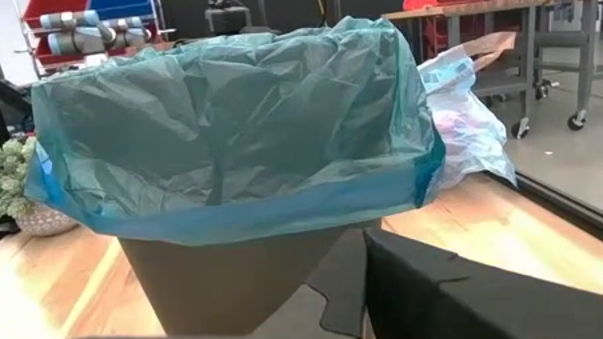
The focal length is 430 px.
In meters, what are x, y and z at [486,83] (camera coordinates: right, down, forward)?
(1.463, -0.681, 3.342)

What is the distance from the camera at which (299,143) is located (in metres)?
0.231

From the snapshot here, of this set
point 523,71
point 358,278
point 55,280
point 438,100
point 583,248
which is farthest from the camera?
point 523,71

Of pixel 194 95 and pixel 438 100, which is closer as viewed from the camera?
pixel 194 95

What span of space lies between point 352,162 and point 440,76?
0.461 metres

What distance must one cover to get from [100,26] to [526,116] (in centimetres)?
304.6

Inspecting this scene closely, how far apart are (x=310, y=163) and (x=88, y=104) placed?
115 mm

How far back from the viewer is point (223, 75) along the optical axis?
223 millimetres

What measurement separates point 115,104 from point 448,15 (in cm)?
320.0

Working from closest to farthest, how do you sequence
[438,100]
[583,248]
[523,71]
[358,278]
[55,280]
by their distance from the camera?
1. [358,278]
2. [583,248]
3. [55,280]
4. [438,100]
5. [523,71]

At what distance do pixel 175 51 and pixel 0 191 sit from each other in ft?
1.674

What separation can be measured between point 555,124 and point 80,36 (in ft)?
11.291

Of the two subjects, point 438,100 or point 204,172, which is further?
point 438,100

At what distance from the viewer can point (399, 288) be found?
0.236ft

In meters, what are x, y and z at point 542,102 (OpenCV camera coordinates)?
(2.296, -0.643, 3.993)

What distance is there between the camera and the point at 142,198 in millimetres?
223

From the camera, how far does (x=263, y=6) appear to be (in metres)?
4.681

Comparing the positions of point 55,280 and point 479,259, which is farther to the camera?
point 55,280

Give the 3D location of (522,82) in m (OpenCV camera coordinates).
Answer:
(1.711, -0.677, 3.255)

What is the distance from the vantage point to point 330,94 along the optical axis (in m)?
0.228

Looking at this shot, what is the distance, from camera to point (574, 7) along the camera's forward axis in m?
3.202

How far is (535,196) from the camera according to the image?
1.724 feet

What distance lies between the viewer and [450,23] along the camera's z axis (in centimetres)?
304.6
